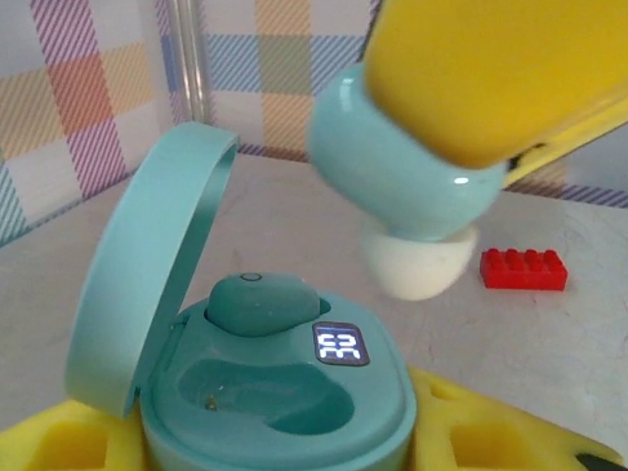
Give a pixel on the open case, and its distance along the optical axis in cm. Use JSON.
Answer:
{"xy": [271, 410], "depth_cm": 7.1}

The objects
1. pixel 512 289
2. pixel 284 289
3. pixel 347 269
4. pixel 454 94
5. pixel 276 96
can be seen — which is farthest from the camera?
pixel 276 96

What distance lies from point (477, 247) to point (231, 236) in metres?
0.25

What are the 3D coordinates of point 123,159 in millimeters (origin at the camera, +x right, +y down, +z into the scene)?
(-278, -111, 716)

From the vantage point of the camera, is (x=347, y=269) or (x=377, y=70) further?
(x=347, y=269)

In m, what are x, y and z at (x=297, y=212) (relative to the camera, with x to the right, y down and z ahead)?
(-0.020, -0.027, 0.587)

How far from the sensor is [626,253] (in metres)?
0.50

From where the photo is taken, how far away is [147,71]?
2.403 ft

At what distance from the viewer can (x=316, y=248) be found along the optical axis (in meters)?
0.52

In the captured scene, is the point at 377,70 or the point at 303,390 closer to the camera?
the point at 377,70

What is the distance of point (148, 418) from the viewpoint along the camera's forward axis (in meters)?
0.06

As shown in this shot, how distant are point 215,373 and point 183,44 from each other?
787 mm

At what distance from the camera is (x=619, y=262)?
1.594 feet

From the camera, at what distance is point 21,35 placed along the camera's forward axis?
1.758 feet

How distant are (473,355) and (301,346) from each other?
1.087 feet

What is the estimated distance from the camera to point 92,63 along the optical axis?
634 millimetres

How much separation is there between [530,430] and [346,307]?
0.120 feet

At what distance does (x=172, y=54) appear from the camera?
77.2 cm
